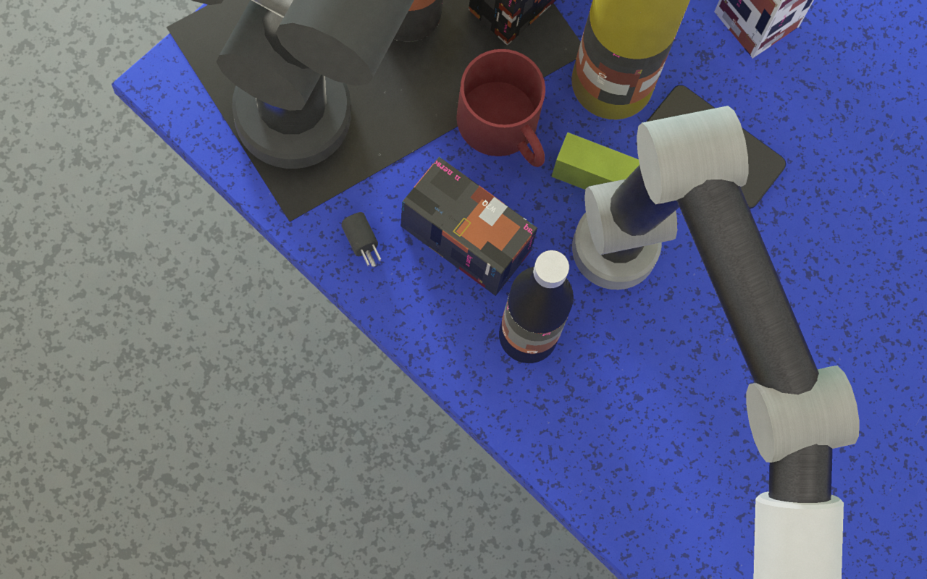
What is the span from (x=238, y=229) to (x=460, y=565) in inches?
22.48

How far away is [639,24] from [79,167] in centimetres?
113.8

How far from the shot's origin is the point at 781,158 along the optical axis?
1834 millimetres

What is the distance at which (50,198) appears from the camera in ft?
8.170

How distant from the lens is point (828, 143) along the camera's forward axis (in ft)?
6.074

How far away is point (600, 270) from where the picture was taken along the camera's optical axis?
1760mm

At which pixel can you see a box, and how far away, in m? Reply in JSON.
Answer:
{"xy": [467, 226], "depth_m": 1.720}

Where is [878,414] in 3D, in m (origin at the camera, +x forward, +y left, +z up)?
(1.769, -0.420, -0.126)

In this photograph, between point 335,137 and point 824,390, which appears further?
point 335,137

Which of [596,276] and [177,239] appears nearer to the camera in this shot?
[596,276]

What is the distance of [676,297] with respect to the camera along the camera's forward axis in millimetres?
1793

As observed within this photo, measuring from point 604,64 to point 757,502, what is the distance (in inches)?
19.56

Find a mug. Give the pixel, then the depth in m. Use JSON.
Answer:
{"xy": [502, 105], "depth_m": 1.837}

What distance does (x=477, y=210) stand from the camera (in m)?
1.725

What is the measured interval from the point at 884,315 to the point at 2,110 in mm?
1347

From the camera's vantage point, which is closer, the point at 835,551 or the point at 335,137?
the point at 835,551

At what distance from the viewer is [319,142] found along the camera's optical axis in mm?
1781

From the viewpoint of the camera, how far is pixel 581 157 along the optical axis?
1.778m

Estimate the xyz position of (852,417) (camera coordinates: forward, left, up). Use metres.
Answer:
(1.423, -0.317, -0.104)
